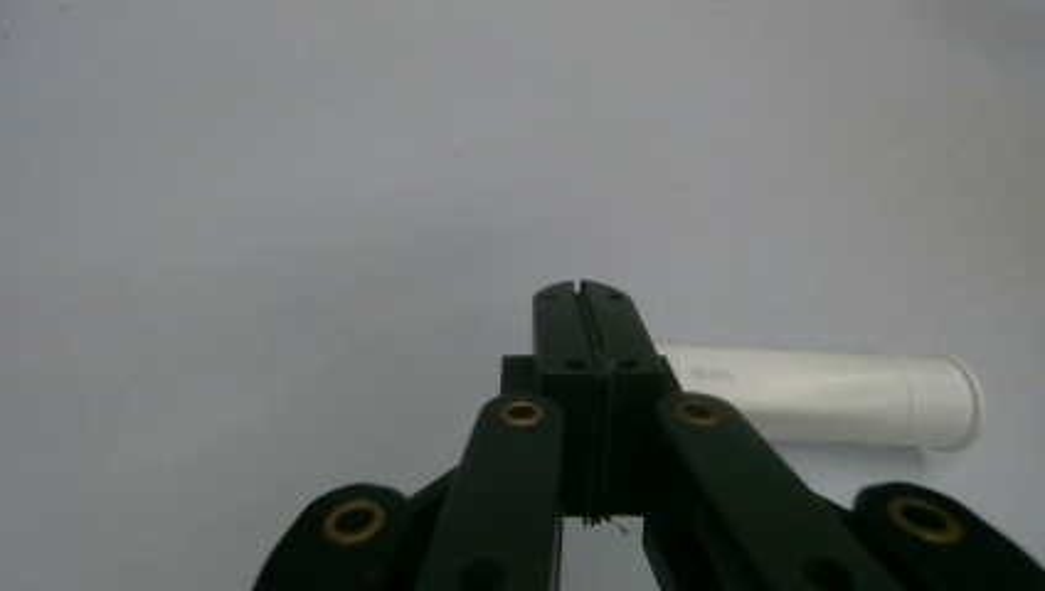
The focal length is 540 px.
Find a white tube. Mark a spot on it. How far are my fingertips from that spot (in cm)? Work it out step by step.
Where the fingertips would meet: pixel (568, 331), depth ≈ 11.4 cm
White tube: pixel (812, 397), depth ≈ 13.9 cm
Ahead = object depth - fingertip depth = 13.9 - 11.4 = 2.5 cm
Right of the fingertips ≈ 6.6 cm
Down from the fingertips ≈ 1.9 cm
Distance = √(ahead² + right² + down²) = √(2.5² + 6.6² + 1.9²) = 7.3 cm
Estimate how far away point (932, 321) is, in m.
0.182
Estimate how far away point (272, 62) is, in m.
0.238
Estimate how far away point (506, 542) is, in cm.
5.1
